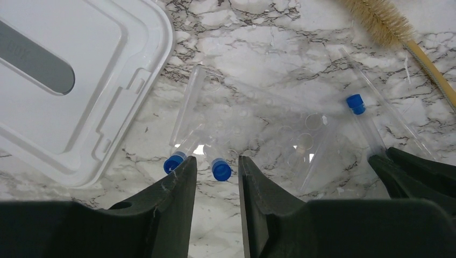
To keep the lid at x=84, y=53 from colliding with the brush at x=386, y=25, which sideways direction in the image should it not be moved, right or left? Answer: right
To bring the brush at x=386, y=25 and the gripper together by moving only the gripper, which way should it go in the camera view: right or left? Answer: right
